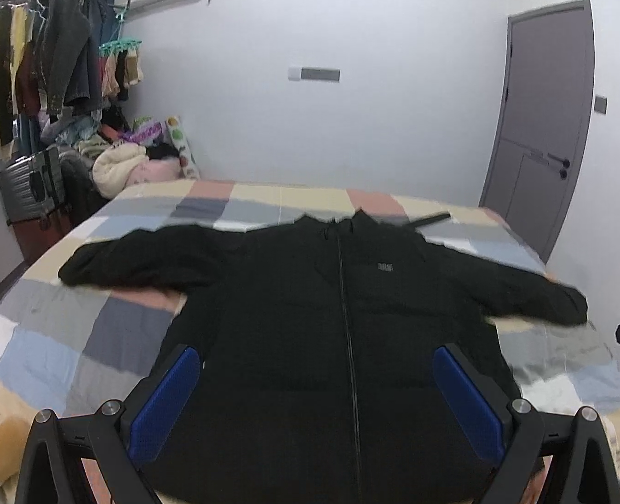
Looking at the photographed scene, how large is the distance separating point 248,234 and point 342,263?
0.241 meters

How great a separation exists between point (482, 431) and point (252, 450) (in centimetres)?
27.2

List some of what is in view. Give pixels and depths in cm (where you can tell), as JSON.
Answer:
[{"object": "grey door", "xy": [546, 117]}, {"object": "clothes rack", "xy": [44, 57]}, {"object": "large black puffer jacket", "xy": [321, 333], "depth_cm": 42.7}, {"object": "suitcase", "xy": [31, 191]}, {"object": "patchwork cover", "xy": [44, 346]}]

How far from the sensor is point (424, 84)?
1603mm

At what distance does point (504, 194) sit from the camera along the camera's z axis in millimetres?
1625

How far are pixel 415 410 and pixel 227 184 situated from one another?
107.1 centimetres

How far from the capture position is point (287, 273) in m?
0.554

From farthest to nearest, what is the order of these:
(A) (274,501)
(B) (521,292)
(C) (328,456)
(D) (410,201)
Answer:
(D) (410,201)
(B) (521,292)
(C) (328,456)
(A) (274,501)

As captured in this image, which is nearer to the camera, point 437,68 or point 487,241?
point 487,241

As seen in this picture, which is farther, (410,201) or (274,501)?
(410,201)

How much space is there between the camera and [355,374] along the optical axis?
0.354 meters

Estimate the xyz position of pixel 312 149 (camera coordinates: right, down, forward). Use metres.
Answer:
(0.018, -0.733, 1.926)

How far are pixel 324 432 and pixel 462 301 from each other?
379 millimetres

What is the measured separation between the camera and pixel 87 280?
1.694 feet

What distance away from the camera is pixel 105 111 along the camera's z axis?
5.059ft

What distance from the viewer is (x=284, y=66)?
162.4 cm

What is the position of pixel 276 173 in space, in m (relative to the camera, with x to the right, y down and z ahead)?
(-0.251, -0.581, 2.035)

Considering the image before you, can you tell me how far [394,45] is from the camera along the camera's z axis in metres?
1.482
